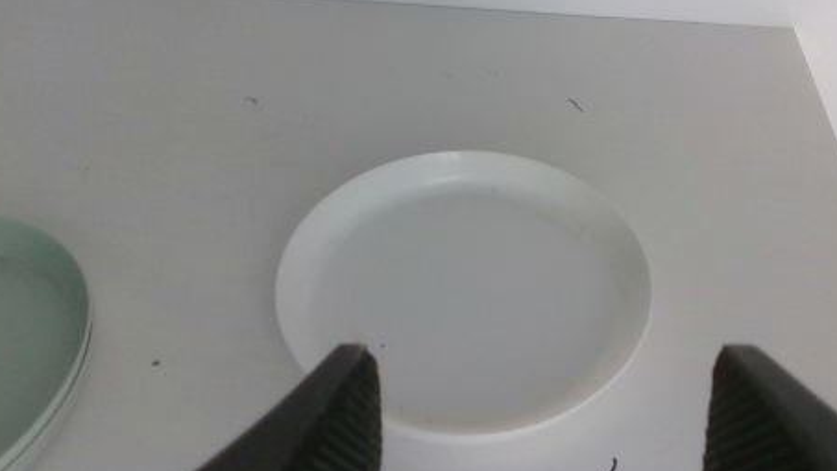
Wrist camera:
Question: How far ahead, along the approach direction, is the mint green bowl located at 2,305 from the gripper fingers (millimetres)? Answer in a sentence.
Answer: I'd say 261 mm.

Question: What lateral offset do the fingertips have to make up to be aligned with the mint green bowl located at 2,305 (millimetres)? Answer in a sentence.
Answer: It's 253 mm left.

